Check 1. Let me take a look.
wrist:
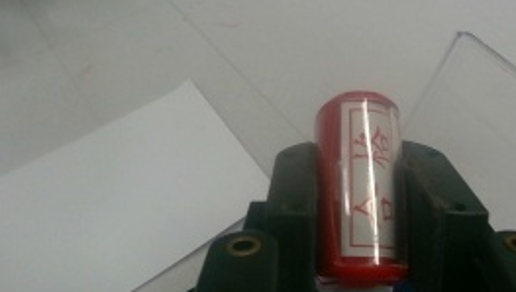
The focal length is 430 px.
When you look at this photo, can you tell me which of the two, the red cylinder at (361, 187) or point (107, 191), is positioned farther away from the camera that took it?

point (107, 191)

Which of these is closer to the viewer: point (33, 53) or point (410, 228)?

point (410, 228)

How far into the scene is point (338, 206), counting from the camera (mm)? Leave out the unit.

87

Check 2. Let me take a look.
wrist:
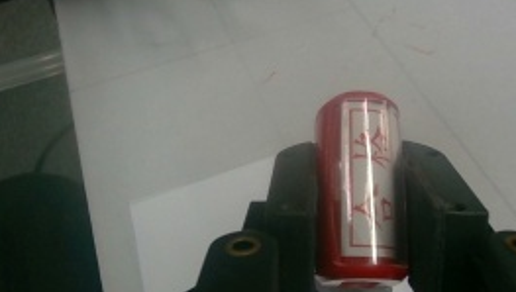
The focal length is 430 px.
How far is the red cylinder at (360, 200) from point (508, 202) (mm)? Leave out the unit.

162

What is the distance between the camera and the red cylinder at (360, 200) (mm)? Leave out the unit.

85

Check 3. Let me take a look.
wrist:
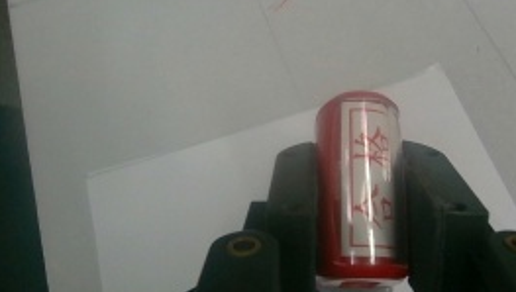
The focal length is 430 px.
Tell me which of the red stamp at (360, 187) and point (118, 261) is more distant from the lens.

point (118, 261)

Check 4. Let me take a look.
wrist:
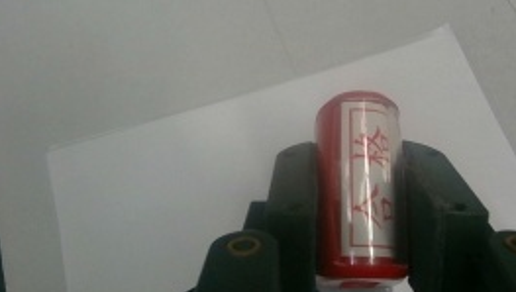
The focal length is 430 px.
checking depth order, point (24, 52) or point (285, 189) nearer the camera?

point (285, 189)

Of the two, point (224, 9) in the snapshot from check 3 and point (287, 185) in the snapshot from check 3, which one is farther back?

point (224, 9) in the snapshot from check 3

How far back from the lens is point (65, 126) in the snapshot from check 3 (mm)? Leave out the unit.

180

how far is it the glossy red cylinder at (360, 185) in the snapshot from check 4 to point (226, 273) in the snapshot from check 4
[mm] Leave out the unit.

35

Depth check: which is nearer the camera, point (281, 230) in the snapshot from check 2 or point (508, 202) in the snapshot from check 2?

point (281, 230) in the snapshot from check 2

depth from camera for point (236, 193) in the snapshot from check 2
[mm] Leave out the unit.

225

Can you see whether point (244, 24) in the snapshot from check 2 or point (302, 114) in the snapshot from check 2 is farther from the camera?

point (244, 24) in the snapshot from check 2

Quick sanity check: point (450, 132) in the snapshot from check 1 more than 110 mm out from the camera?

yep

